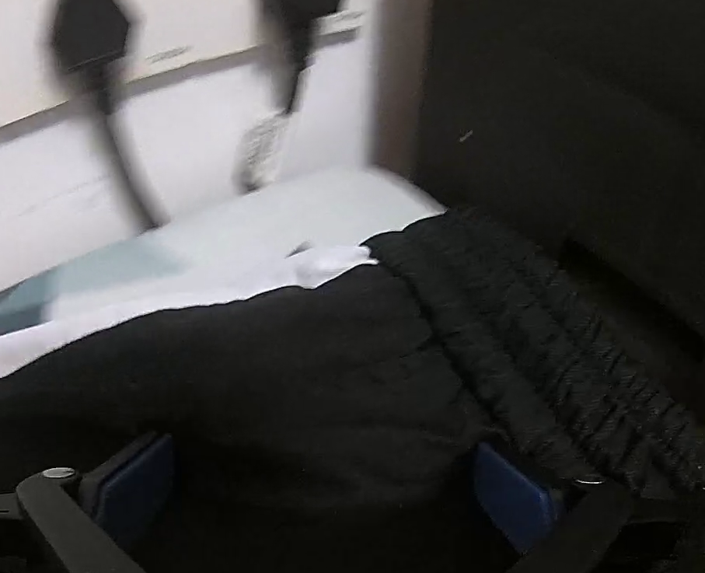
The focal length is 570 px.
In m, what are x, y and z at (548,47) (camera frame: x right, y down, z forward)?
(0.073, -0.089, 0.195)

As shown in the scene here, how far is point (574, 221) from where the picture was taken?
8.58 inches

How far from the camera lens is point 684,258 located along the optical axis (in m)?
0.181

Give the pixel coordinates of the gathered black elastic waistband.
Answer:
(547,343)

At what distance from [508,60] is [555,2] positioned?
0.034 metres

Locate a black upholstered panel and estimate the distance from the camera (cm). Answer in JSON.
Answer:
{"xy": [703, 94], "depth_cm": 15.3}

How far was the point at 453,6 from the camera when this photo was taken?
0.224 m

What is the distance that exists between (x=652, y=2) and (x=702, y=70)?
0.027m

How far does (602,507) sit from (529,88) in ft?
0.566

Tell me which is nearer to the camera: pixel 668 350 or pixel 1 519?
pixel 1 519

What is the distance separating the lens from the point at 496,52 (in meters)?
0.216

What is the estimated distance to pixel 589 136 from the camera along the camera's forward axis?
197 millimetres

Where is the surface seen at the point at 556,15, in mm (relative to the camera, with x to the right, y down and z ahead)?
(74, -98, 186)

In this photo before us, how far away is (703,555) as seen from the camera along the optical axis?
2.44 inches

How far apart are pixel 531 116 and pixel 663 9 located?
74mm

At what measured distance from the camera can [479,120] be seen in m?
0.239

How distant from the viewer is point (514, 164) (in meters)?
0.232
